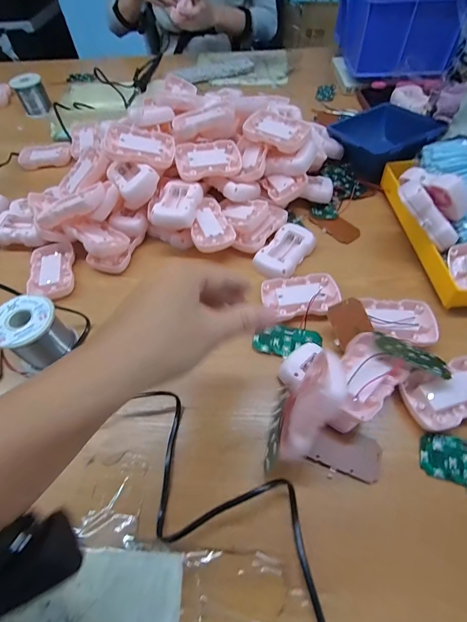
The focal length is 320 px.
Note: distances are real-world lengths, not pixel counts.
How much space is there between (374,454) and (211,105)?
1.642ft

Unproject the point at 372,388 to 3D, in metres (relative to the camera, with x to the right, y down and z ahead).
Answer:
(0.125, 0.070, 0.292)

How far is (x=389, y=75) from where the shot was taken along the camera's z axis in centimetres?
64.9

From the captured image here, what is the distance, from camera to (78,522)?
271 millimetres

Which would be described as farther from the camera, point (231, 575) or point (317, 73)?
point (317, 73)

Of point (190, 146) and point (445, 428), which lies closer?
point (445, 428)

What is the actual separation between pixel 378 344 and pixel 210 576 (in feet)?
0.789

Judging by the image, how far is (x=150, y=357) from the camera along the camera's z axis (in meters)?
0.168

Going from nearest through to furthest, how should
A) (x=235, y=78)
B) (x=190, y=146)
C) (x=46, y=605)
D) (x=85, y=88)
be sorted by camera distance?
(x=46, y=605)
(x=190, y=146)
(x=85, y=88)
(x=235, y=78)

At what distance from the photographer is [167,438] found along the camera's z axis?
305 millimetres

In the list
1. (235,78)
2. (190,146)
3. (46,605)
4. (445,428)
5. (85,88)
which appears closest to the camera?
(46,605)

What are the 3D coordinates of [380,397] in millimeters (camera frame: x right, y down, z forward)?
(132, 77, 290)

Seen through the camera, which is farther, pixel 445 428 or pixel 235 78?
pixel 235 78

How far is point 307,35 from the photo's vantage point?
1.734 meters

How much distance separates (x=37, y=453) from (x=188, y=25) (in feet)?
3.244

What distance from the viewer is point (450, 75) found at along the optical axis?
58.7 centimetres

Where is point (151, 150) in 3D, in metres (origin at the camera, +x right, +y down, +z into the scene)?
(-0.111, -0.217, 0.440)

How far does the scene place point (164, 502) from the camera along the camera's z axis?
0.904 feet

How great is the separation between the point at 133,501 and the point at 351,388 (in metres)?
0.212

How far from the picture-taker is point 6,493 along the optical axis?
5.55 inches

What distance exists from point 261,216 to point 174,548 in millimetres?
369

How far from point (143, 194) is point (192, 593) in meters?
0.415

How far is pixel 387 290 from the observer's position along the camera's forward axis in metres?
0.396
